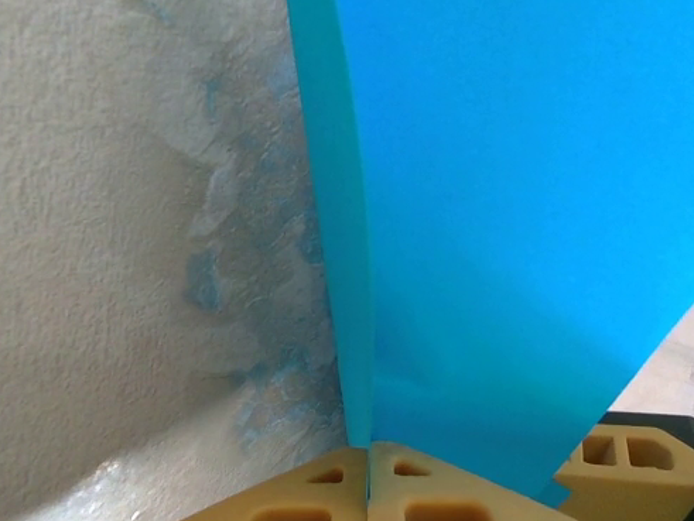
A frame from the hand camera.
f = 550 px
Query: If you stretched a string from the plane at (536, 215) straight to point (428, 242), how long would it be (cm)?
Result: Around 2.0 cm.
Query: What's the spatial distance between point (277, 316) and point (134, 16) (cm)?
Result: Around 5.8 cm.
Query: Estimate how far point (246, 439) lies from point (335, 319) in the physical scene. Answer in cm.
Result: Around 3.0 cm.
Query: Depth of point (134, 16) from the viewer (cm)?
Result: Around 7.8 cm.
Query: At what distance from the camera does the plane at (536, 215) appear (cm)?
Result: Around 9.9 cm.
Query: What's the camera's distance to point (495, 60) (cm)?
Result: Around 9.5 cm.
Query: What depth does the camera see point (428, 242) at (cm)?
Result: Around 10.3 cm.
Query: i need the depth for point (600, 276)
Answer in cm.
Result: Around 9.9 cm.
